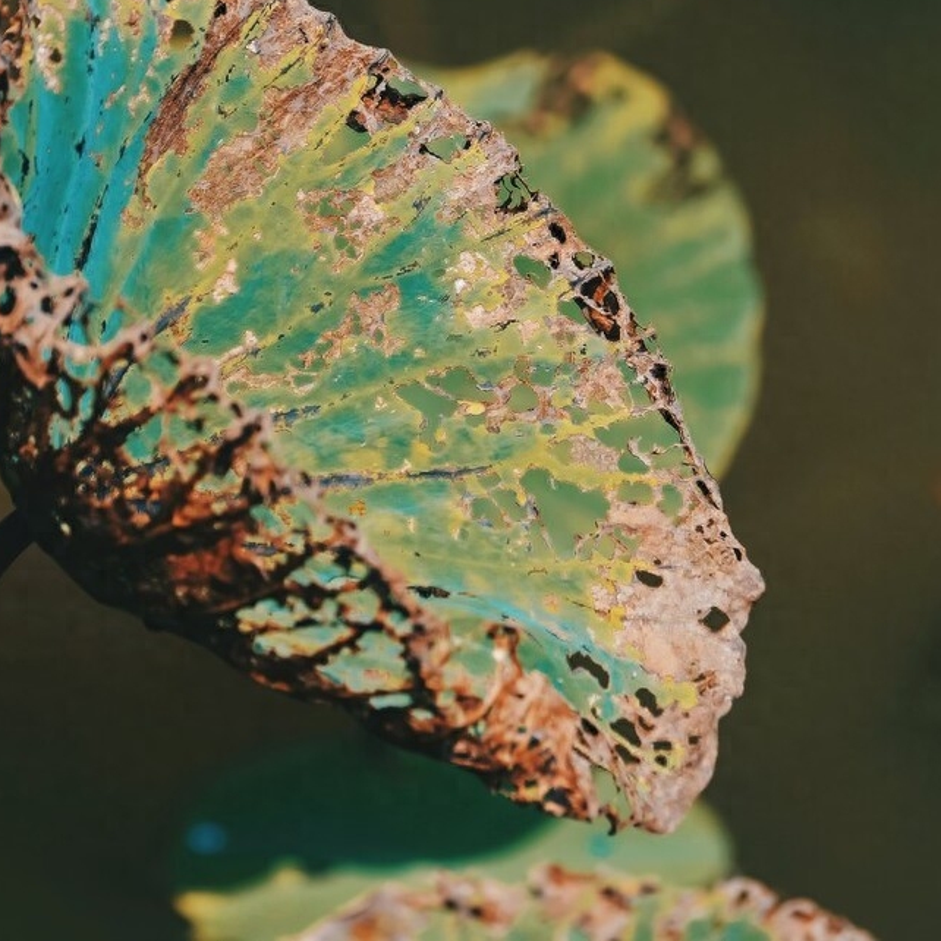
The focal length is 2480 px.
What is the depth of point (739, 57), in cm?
83.2
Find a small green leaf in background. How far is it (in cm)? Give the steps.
Position in the image: (642, 217)
Opposite edges: (529, 52), (755, 403)
Apparent size = sqrt((755 - 529)**2 + (403 - 52)**2) = 417 px
True size ~ 14.0 cm
Depth = focal length * true size / apparent size = 2480 * 14.0 / 417 = 83.3 cm
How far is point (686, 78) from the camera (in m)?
0.831
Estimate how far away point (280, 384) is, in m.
0.660
